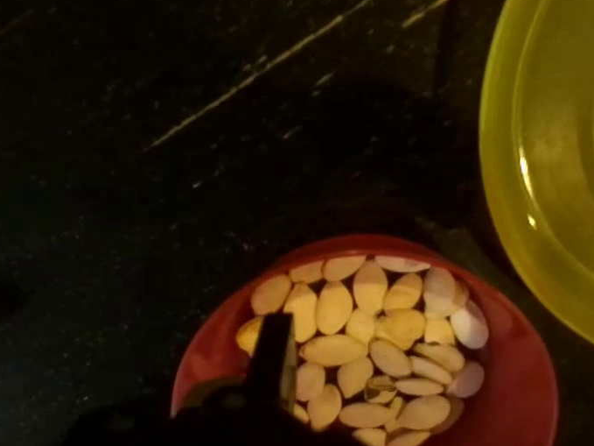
What depth would a depth sensor at the camera report for the round red bowl at (x=520, y=375)?
20.7 cm

how far away is pixel (x=522, y=297) from the camera in this shot
22.8 cm

Tell me the distance between the camera and pixel (x=501, y=202).
20.4 cm

How far from the camera would you say pixel (x=369, y=33) is?
19.9 cm

what depth is pixel (x=495, y=101) at
19.6 cm

How far is pixel (x=501, y=202) located from the round red bowl at (x=520, y=375)?
5.8 cm

Estimate depth: pixel (x=413, y=251).
19.8 cm

